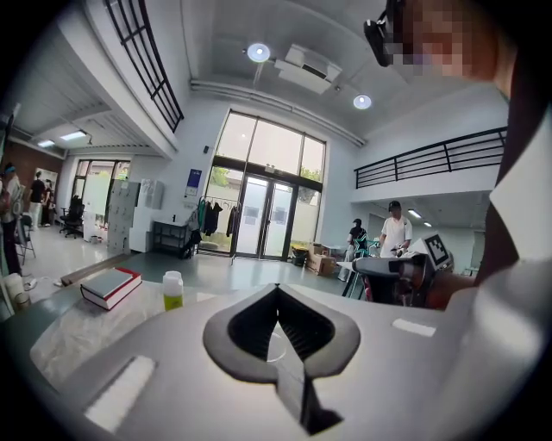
Along the camera's viewing axis, point [312, 121] is 3.6 m out.
The distance between the lens and point [187, 170] is 2.8 m.
The Euclidean distance from point [263, 117] to point [312, 121] measures 1.6 m.
The distance between the lens and point [154, 207] is 2.4 m.
The distance from the camera to point [263, 117] comes out to 3.6 m.
From the viewpoint of this photo, point [232, 250] is 3.4 m away.
